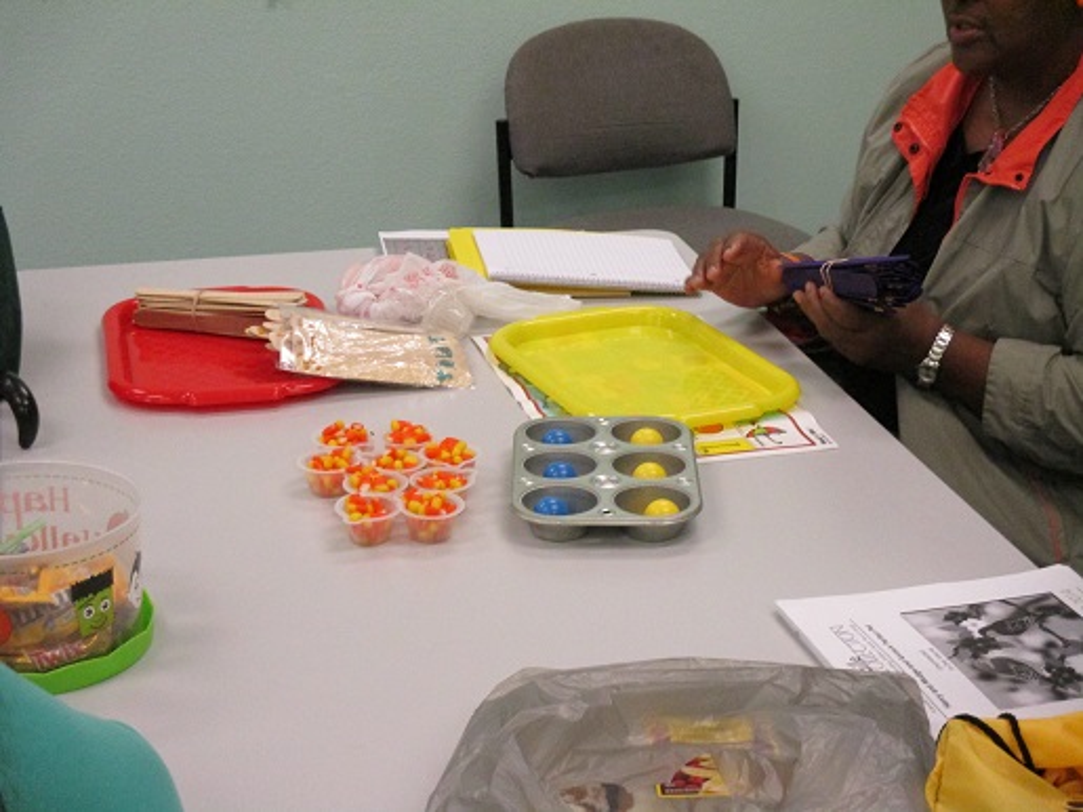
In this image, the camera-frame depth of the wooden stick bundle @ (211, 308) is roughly 2.41 m.
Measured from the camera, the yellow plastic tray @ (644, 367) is 2.39 m away.
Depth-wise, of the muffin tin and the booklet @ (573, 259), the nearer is the muffin tin.
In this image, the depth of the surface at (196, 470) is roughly 2.15 m.
